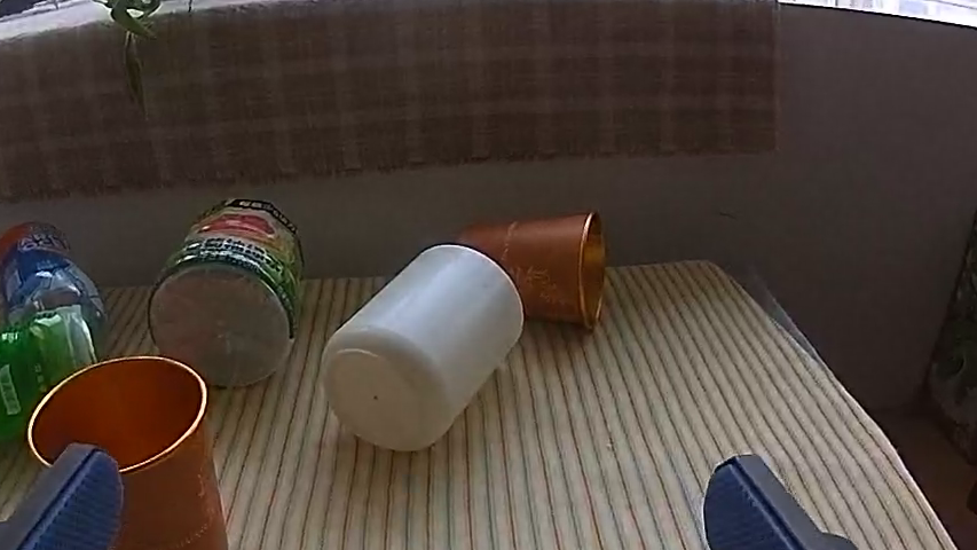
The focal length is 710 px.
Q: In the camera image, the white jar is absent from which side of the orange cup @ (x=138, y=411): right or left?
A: Left
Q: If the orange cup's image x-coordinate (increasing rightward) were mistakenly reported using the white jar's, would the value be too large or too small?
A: Too large
